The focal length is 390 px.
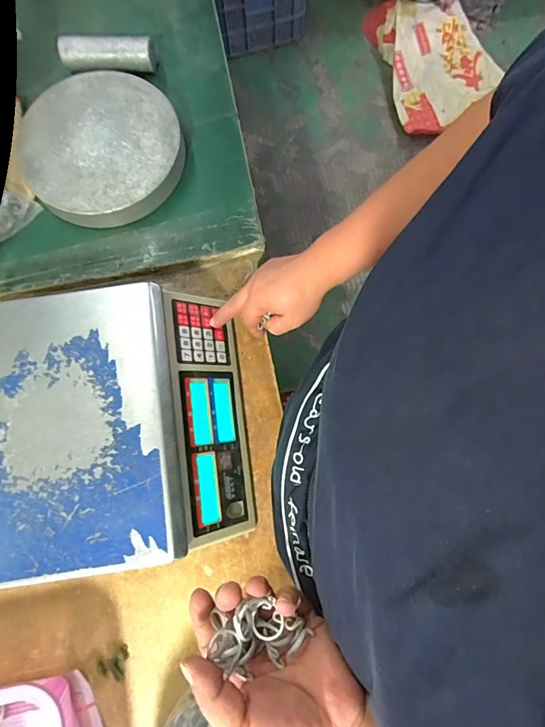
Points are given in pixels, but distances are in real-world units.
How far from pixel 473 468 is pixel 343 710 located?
0.20m

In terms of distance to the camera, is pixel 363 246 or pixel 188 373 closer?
pixel 363 246

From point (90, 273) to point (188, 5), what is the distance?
0.44 m

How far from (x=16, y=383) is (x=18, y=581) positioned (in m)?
0.19

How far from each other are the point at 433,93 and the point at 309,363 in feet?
3.44

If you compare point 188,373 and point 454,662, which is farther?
point 188,373

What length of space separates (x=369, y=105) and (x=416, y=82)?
0.586 feet

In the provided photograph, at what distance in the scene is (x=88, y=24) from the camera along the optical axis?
0.58 metres

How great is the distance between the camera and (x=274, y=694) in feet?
0.77

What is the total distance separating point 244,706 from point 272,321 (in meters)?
0.32

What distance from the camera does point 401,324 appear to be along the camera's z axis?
147 mm

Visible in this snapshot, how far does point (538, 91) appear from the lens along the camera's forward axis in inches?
5.62

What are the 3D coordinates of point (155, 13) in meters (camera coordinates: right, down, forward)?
(-0.175, -0.522, 0.587)

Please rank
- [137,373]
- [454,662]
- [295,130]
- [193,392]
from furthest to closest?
[295,130]
[193,392]
[137,373]
[454,662]

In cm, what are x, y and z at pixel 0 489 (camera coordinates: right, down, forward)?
(-26.2, 12.1, 37.9)

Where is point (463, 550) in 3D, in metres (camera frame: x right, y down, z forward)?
(0.057, 0.056, 0.118)

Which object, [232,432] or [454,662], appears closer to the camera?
[454,662]

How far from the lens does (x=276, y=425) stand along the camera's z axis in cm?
48.8

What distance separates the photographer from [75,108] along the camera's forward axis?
0.51 metres

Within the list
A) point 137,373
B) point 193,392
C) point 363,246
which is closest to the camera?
point 363,246

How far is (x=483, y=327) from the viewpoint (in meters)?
0.12

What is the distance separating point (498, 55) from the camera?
1.38 m

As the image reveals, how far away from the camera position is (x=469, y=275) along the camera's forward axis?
0.428ft
